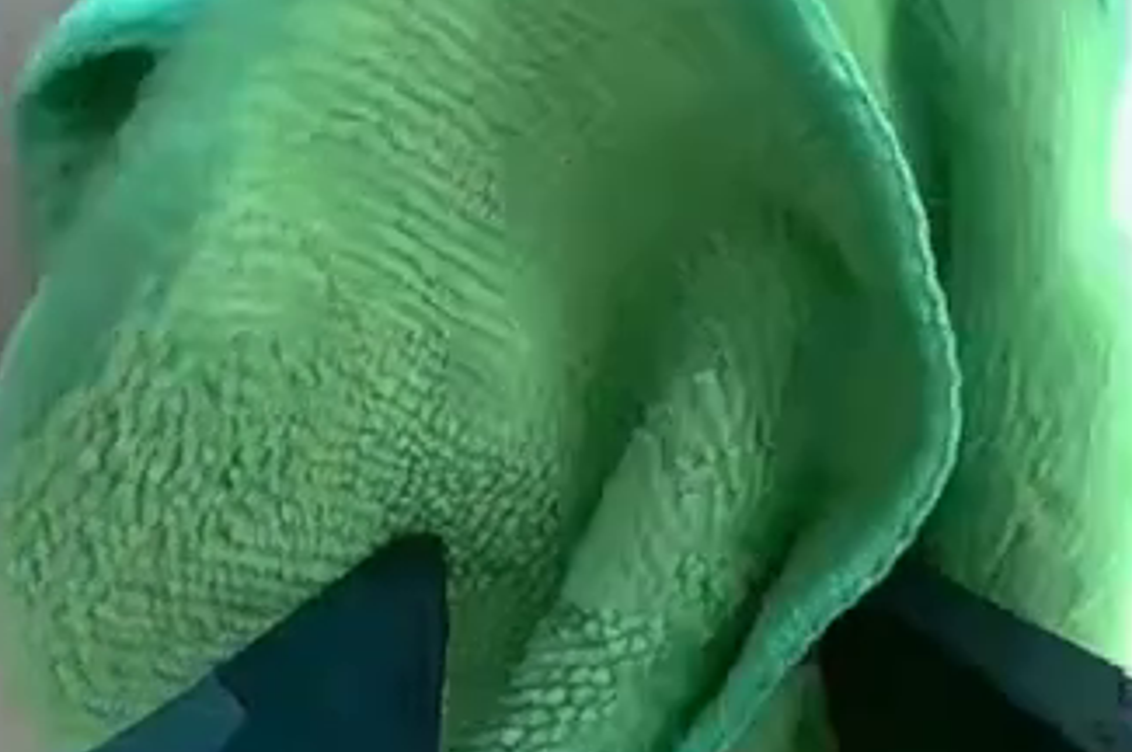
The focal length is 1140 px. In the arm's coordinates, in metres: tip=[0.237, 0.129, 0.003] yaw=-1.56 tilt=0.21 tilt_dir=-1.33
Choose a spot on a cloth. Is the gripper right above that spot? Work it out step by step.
Cloth: at (597, 370)
Going straight down, the gripper lands at: (665, 586)
Offset right in the image ≈ -0.008 m
Offset up in the image ≈ 0.023 m
Image right, in the arm's axes = (cos(yaw), sin(yaw)) = (cos(-1.56), sin(-1.56)) = (0.011, -1.000)
Image up, in the arm's axes = (-sin(yaw), cos(yaw)) = (1.000, 0.011)
Move = offset right * image right + offset up * image up = -0.008 * (0.011, -1.000) + 0.023 * (1.000, 0.011) = (0.023, 0.008) m
Target = tip + move = (0.237, 0.129) + (0.023, 0.008) = (0.260, 0.137) m
Distance to move = sqrt(0.023^2 + 0.008^2) = 0.024 m
Lined up (within 0.02 m)? 0.024 >= 0.02, so no
